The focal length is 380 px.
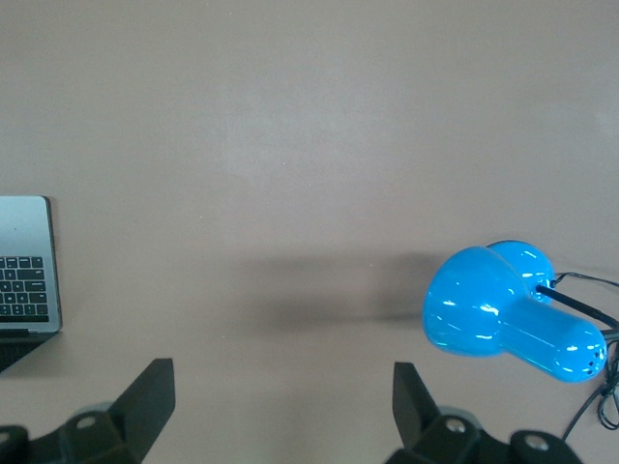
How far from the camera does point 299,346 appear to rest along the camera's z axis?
23.34 inches

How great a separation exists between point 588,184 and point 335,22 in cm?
45.1

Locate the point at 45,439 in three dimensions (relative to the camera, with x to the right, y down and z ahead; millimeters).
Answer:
(-76, 59, 106)

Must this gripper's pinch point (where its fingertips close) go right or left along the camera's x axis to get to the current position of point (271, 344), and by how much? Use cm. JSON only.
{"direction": "left", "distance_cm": 5.4}

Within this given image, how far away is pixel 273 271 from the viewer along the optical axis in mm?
576

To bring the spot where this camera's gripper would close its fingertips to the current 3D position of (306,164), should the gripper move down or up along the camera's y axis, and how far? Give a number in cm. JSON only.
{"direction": "up", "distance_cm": 16.2}

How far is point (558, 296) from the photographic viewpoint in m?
0.52

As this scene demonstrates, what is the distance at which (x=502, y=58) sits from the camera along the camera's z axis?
1.771 ft

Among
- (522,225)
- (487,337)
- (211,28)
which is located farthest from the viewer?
(522,225)

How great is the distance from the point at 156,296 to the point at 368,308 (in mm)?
330

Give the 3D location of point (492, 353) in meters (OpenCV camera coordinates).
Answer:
(0.171, 0.114, 0.352)

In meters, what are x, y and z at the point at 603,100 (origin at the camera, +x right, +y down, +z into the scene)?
(0.431, -0.198, 0.549)

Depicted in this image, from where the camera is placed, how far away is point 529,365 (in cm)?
60.2

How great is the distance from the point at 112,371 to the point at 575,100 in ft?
2.71

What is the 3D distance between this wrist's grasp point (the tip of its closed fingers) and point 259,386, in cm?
48.1

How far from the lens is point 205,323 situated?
58.6 centimetres

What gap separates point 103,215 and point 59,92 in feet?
0.61

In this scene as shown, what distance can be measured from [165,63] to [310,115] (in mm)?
222

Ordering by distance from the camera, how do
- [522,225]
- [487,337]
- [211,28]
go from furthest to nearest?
[522,225] > [211,28] > [487,337]

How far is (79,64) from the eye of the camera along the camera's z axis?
1.755 feet

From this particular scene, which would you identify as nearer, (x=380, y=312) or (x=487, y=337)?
(x=487, y=337)

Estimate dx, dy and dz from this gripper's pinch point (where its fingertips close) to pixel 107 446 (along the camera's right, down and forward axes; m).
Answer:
(-0.040, -0.006, -0.071)

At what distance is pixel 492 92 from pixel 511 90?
27 millimetres

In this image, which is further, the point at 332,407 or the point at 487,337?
the point at 332,407

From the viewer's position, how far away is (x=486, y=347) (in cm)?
34.7

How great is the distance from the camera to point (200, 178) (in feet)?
1.83

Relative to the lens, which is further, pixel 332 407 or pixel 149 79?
pixel 332 407
